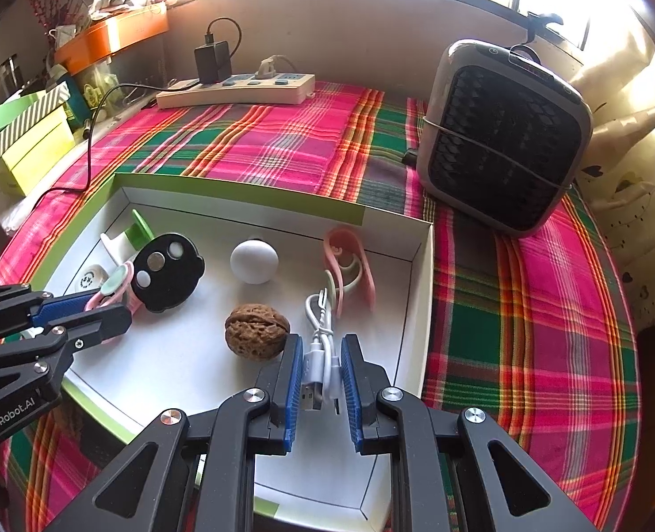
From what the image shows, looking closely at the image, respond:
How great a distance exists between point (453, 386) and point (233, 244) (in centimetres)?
15.2

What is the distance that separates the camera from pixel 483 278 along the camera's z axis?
16.1 cm

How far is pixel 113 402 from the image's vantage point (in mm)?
100

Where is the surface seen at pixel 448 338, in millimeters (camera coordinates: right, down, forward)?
(67, 39, 137)

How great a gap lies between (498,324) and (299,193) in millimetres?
142

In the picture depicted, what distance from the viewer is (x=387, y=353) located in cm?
12.8

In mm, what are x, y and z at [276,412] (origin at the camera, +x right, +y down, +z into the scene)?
(-15, 43, 71)

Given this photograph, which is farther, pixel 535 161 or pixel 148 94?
pixel 148 94

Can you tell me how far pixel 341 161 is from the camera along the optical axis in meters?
0.223

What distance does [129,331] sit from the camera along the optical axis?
12.5cm

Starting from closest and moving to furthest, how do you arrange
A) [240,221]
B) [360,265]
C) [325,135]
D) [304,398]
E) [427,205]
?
[304,398] → [360,265] → [240,221] → [427,205] → [325,135]

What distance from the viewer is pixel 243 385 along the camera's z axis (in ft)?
0.381

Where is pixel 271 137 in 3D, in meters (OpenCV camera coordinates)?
(-0.055, -0.128, 0.245)

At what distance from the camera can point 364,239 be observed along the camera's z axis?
0.156 metres

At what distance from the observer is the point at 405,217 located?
0.136 meters

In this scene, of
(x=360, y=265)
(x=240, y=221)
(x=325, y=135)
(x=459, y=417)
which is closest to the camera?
(x=459, y=417)

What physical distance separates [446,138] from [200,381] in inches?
8.04

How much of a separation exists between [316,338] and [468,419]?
0.074 metres

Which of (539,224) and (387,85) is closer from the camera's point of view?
(539,224)

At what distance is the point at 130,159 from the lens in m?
0.234

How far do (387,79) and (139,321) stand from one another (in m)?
0.466
